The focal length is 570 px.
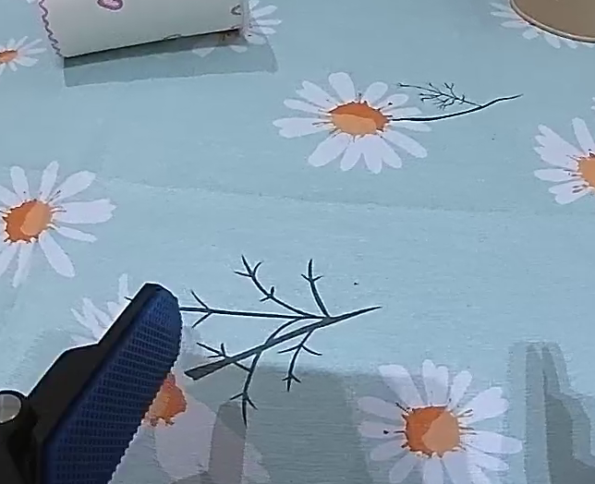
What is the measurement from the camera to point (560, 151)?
0.698 ft

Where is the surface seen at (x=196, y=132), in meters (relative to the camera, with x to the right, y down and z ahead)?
(-0.039, -0.041, 0.214)

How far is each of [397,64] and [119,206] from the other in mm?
143

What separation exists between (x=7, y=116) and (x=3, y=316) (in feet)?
0.329

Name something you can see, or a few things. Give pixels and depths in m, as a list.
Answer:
- light blue daisy tablecloth (455,194): 0.197 m

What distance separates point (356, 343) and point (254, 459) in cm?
4.4

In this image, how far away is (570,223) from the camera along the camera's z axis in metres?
0.187

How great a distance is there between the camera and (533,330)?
0.159m

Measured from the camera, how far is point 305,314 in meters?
0.164

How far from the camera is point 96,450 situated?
0.283 ft

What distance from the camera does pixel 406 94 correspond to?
0.235 m

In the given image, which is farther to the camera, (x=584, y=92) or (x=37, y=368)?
(x=584, y=92)

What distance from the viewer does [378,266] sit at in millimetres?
175

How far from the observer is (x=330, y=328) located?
0.160 meters

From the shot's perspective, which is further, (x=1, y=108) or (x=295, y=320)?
(x=1, y=108)

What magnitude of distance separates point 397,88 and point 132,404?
0.185m

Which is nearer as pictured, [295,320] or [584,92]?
[295,320]

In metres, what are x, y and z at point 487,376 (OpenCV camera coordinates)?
(0.051, 0.039, 0.150)
